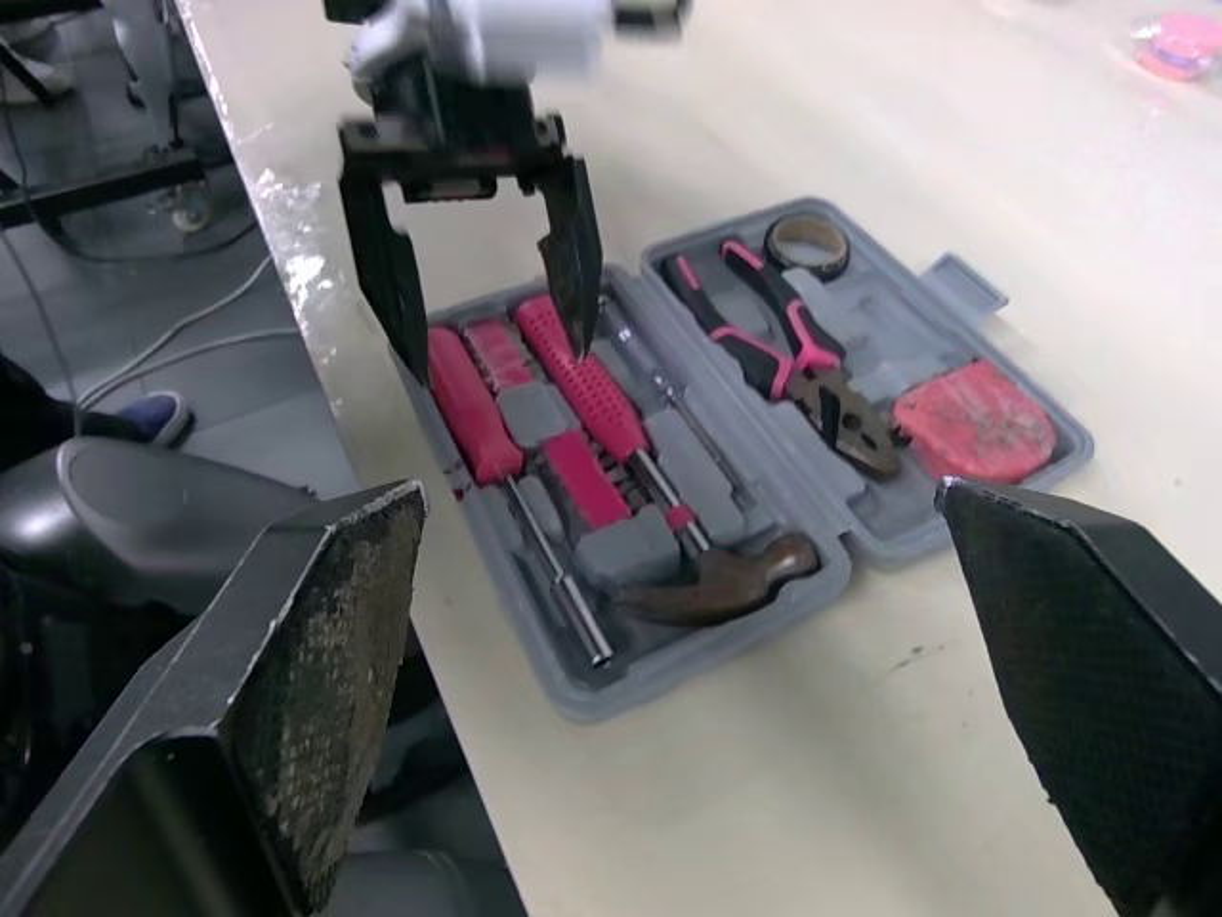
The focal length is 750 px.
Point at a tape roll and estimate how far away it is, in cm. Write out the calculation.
Pixel: (814, 243)
Edges: (769, 232), (851, 257)
Apparent size = √((851 - 769)² + (257 - 232)²) = 86 px
Physical size ≈ 4.3 cm
Depth = focal length × physical size / apparent size = 750 × 4.3 / 86 = 37.5 cm
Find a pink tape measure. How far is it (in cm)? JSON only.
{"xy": [974, 419], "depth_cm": 30.8}
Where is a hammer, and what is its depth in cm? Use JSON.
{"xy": [718, 585], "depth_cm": 26.5}
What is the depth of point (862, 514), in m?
0.29
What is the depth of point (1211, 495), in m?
0.31
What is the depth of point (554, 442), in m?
0.30
